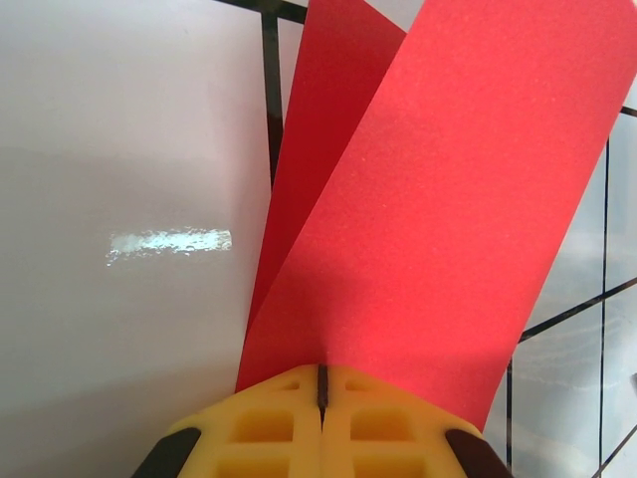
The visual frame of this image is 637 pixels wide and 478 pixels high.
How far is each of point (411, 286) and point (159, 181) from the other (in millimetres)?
65

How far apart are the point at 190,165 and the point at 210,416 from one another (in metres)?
0.046

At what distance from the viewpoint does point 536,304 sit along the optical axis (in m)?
0.164

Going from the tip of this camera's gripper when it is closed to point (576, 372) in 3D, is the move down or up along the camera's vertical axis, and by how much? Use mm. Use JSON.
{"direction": "down", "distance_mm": 31}

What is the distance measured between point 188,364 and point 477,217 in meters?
0.081

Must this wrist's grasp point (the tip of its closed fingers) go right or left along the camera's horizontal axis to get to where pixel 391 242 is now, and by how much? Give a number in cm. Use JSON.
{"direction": "right", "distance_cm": 1.7}

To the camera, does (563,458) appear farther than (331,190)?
Yes

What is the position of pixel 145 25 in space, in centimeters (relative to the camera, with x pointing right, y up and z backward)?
(-3.0, 3.8, -6.9)

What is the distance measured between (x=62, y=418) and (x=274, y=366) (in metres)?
0.040

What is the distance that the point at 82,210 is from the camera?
0.213ft

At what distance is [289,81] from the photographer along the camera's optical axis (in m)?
0.087

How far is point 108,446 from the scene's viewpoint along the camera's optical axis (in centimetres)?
6.9

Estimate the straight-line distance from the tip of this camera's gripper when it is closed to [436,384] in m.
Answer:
0.041

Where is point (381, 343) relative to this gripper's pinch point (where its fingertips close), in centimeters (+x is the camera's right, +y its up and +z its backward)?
(1.5, 0.9, -0.6)

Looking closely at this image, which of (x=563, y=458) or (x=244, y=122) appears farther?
(x=563, y=458)

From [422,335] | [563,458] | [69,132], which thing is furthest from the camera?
[563,458]

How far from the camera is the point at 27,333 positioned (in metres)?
0.061

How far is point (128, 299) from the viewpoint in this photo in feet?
0.230

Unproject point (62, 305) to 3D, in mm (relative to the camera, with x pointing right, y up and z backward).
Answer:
(-42, -10, -64)

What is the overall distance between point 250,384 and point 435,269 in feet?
0.181

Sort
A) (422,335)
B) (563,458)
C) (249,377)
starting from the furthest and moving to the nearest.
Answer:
(563,458), (422,335), (249,377)

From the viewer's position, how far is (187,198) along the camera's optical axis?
75 mm

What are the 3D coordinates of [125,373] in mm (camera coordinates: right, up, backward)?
(-34, -24, -70)

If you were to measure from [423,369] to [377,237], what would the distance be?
1.66 inches

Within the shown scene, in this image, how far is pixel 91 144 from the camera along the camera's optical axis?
0.214ft

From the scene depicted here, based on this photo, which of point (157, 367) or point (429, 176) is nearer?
point (157, 367)

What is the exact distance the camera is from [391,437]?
0.073 meters
